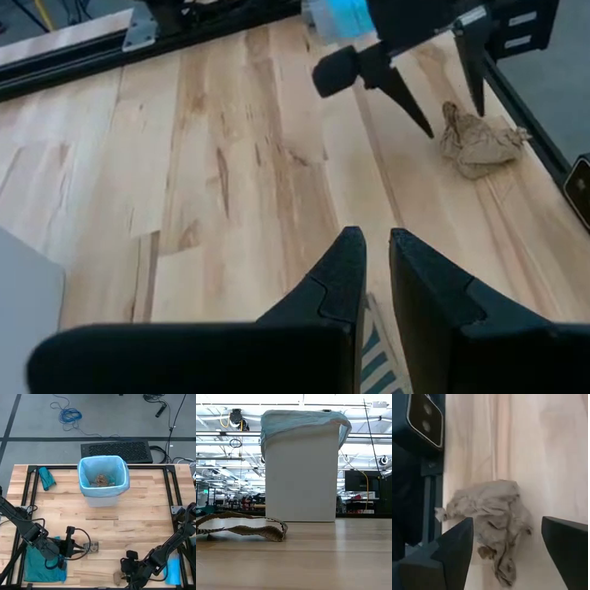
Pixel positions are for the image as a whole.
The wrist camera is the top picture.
Query: The striped scrap at column 377, row 364 - up or down from the gripper axis in the wrist image?
Options: down | up
Result: down
Query: With 20 cm more along my pointing direction, would I still be short of the striped scrap at column 377, row 364?
Options: Yes | No
Result: No
